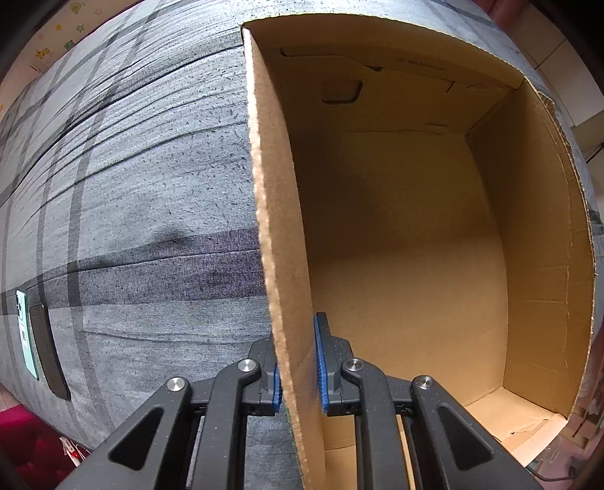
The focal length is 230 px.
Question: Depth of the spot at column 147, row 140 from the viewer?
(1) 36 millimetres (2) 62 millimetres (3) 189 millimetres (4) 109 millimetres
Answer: (3) 189 millimetres

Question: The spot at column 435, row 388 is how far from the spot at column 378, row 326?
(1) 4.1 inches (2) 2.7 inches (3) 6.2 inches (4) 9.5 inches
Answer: (1) 4.1 inches

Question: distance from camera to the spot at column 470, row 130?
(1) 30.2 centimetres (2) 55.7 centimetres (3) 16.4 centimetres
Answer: (3) 16.4 centimetres

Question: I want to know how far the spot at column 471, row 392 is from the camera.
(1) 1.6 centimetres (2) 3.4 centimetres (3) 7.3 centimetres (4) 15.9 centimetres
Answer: (4) 15.9 centimetres

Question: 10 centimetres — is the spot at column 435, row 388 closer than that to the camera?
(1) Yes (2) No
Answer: (1) Yes

